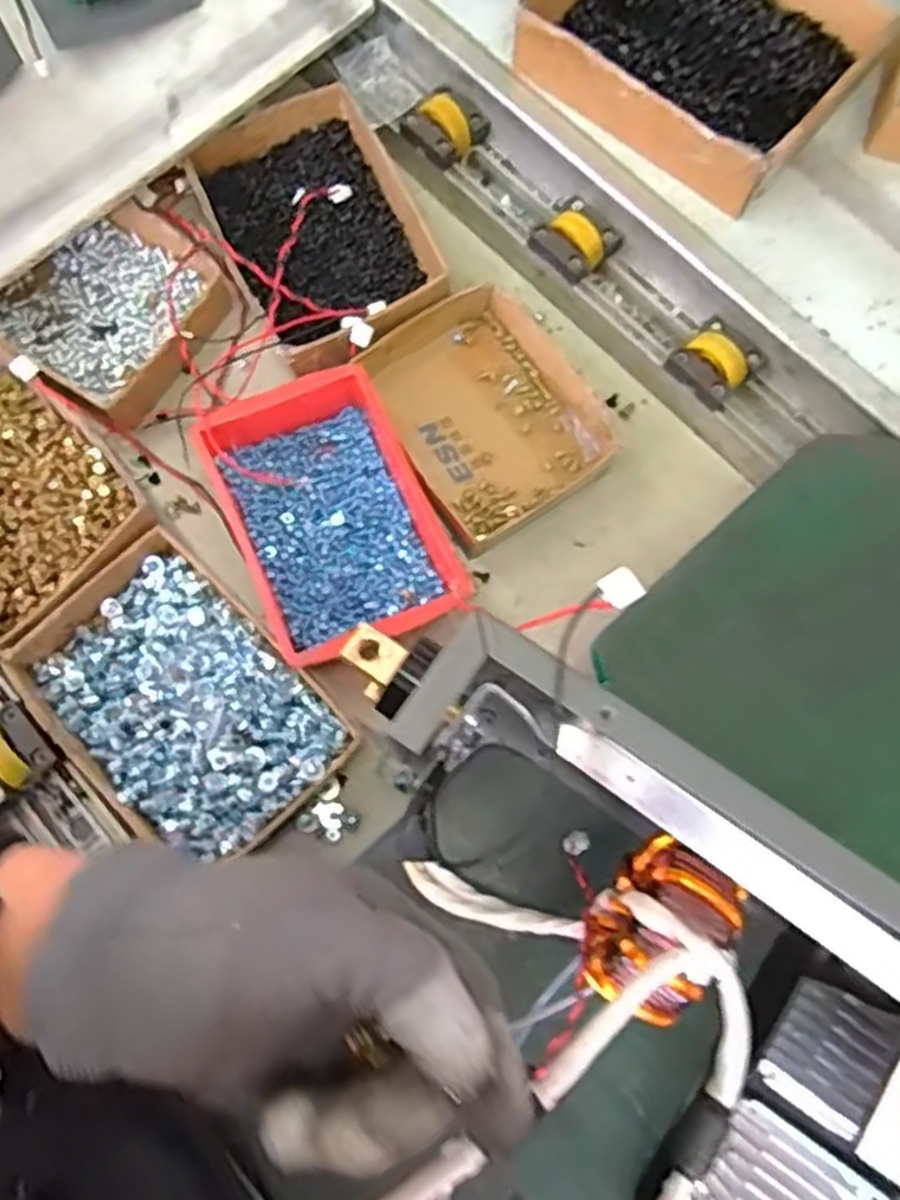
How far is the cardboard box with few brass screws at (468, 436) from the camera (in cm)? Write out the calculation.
Edge pixels: (421, 311), (552, 504)
Real size ≈ 18.0 cm
Apparent size = √((552 − 421)² + (504 − 311)²) = 233 px
Focal length ≈ 850 px
Depth = focal length × real size ÷ apparent size = 850 × 18.0 ÷ 233 = 65.7 cm
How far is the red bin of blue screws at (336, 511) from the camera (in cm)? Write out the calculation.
Edge pixels: (292, 380), (400, 636)
Real size ≈ 20.4 cm
Apparent size = √((400 − 292)² + (636 − 380)²) = 278 px
Depth = focal length × real size ÷ apparent size = 850 × 20.4 ÷ 278 = 62.4 cm
